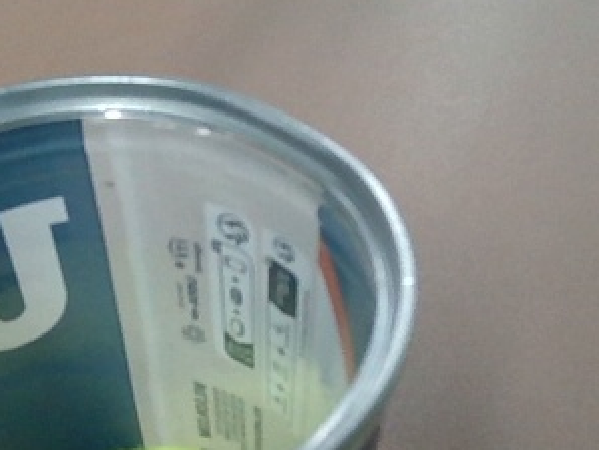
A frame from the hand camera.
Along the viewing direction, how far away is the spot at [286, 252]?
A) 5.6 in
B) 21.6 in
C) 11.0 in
A) 5.6 in

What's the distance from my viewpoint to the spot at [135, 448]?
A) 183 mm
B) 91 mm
A) 183 mm

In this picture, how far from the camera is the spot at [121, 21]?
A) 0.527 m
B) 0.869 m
A) 0.527 m

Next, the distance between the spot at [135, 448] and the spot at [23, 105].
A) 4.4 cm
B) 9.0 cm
B) 9.0 cm

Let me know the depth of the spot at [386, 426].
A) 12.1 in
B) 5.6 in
A) 12.1 in

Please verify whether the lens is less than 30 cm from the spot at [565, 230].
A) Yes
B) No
B) No

